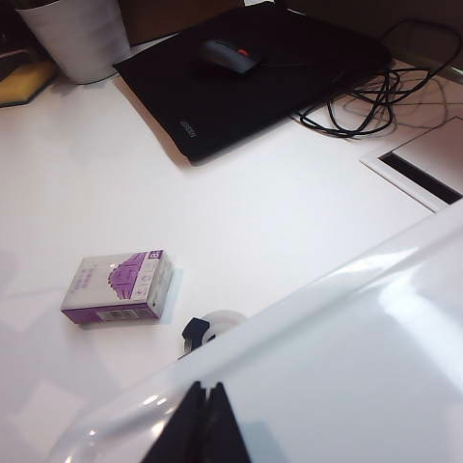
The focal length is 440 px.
To place the mouse at the white-and-purple box at [123, 286], which direction across the image would it travel, left or right?
Answer:
left
Is the white-and-purple box at [123, 286] over 13 centimetres across?
Answer:
no
Would you say the white-and-purple box at [123, 286] is closer to the viewer than the mouse, or farther from the viewer?
Answer:
closer
The white-and-purple box at [123, 286] remains still. In the picture, must the mouse travel down or up to get to it?
Answer:
down
